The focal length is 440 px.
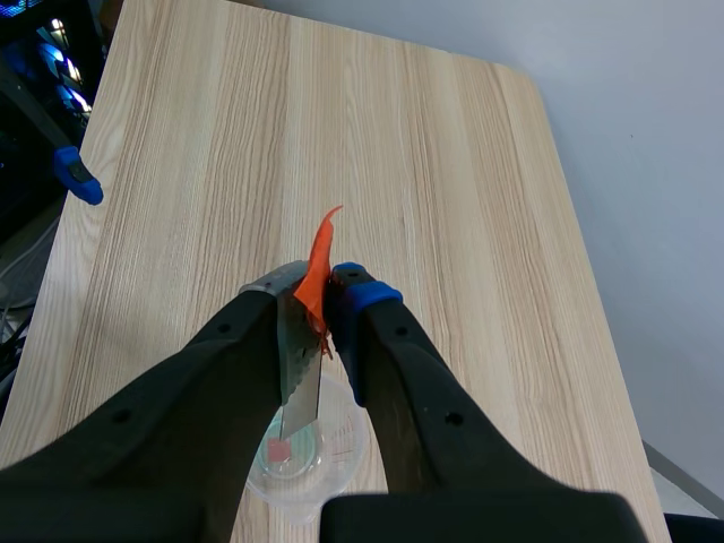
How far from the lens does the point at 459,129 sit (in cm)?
62.3

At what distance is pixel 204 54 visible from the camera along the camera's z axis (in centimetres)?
54.9

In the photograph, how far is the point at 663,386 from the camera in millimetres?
1038

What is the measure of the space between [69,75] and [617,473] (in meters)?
1.348

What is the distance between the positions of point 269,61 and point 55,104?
2.820ft

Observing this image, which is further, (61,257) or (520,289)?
(520,289)

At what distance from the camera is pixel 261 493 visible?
0.357 meters

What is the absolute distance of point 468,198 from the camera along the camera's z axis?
0.571 meters

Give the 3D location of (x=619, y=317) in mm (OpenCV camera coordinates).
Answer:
(560, 108, 983)

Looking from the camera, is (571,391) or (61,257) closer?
(61,257)

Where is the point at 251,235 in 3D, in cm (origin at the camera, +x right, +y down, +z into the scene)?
(-12.2, -3.5, 46.2)

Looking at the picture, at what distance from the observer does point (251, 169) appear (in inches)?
19.58

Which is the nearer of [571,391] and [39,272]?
[571,391]

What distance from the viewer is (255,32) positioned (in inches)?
23.21

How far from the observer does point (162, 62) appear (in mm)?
526

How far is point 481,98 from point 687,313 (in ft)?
2.015

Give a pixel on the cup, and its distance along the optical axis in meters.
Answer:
[304, 458], 0.380 meters

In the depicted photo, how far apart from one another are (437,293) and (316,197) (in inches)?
6.88

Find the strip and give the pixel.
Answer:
(298,379)
